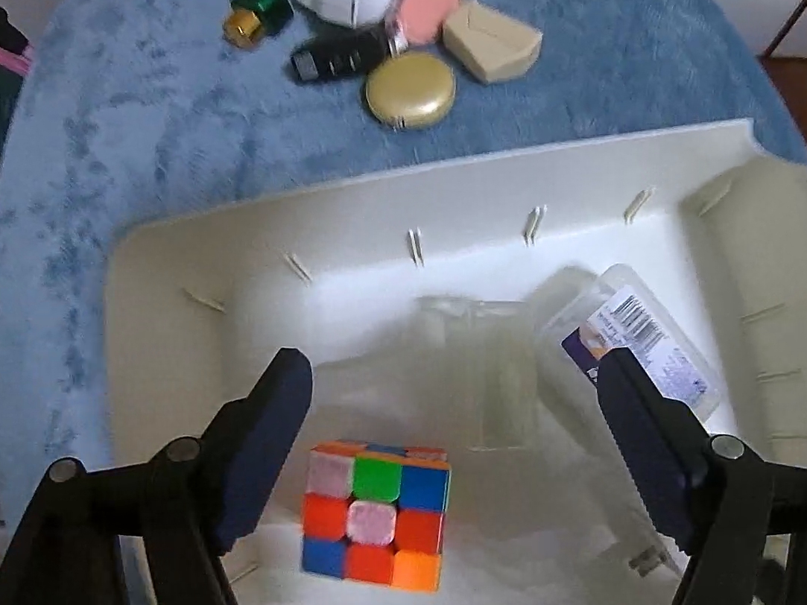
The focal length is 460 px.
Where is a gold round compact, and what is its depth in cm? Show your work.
Position in the image: (410, 92)
Endpoints: (365, 106), (454, 77)
Apparent size = sqrt((454 - 365)^2 + (106 - 77)^2) = 94 px
True size: about 5.5 cm
Distance = focal length * true size / apparent size = 460 * 5.5 / 94 = 26.9 cm
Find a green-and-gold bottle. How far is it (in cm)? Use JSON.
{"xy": [259, 11], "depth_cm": 26.2}
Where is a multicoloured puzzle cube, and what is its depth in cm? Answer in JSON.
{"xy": [375, 516], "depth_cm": 14.4}
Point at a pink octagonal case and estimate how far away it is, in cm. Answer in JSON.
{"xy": [425, 2], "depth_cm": 26.7}
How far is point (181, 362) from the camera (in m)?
0.179
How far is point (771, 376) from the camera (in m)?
0.199
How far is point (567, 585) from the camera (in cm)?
17.5
